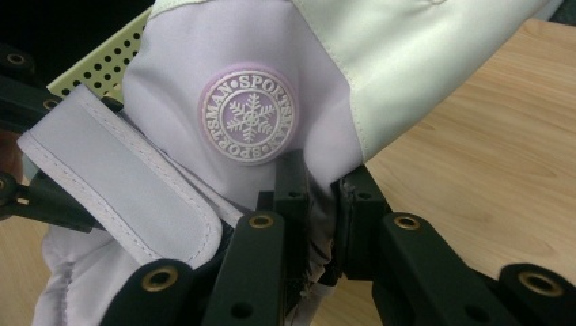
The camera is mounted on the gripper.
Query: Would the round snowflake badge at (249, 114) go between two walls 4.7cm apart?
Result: yes
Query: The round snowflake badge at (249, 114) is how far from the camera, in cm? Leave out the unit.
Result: 8.4
